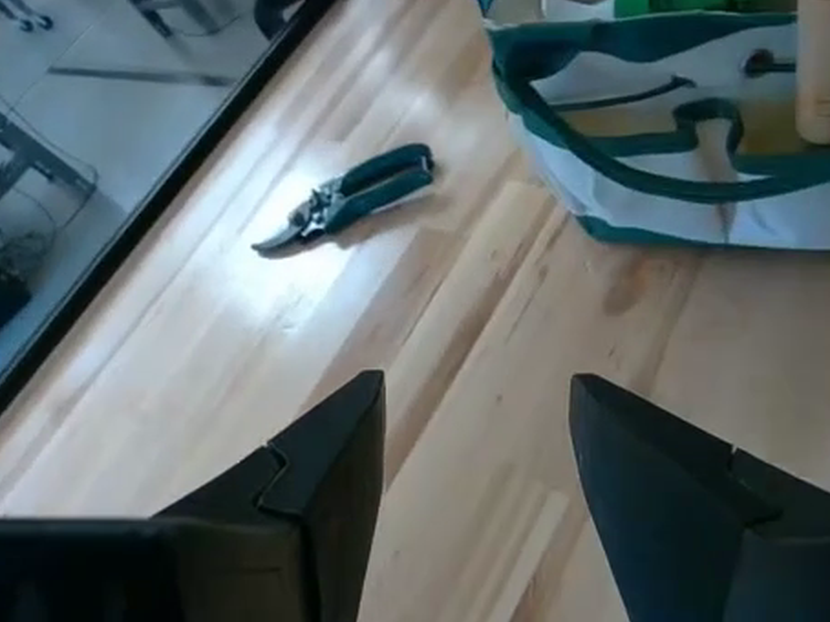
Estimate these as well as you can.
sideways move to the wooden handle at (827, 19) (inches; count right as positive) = 3.7
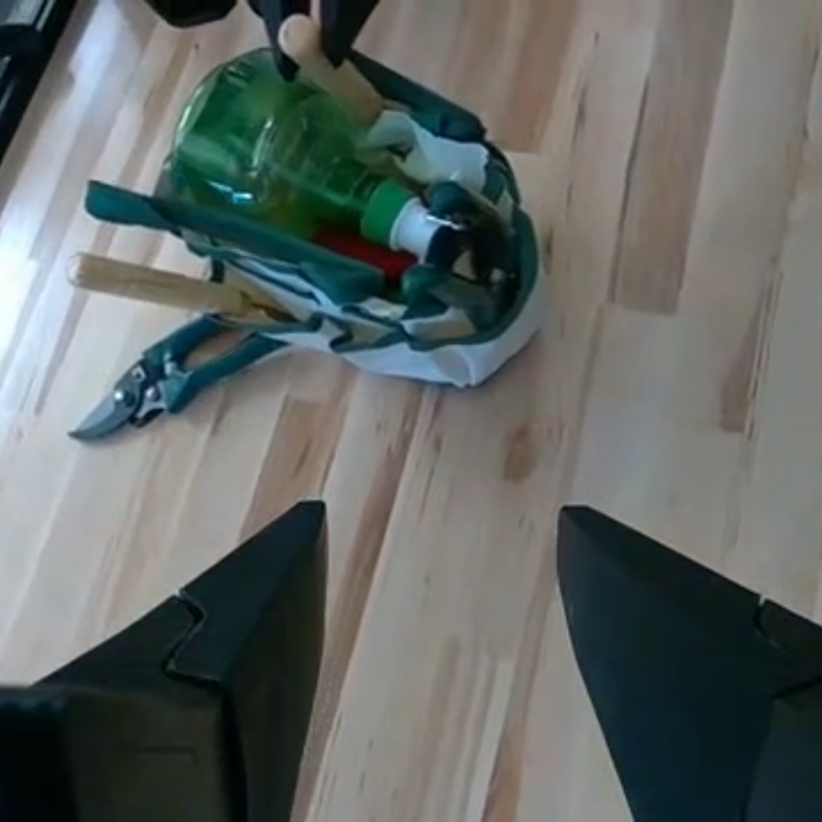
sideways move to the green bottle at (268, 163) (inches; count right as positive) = -2.4
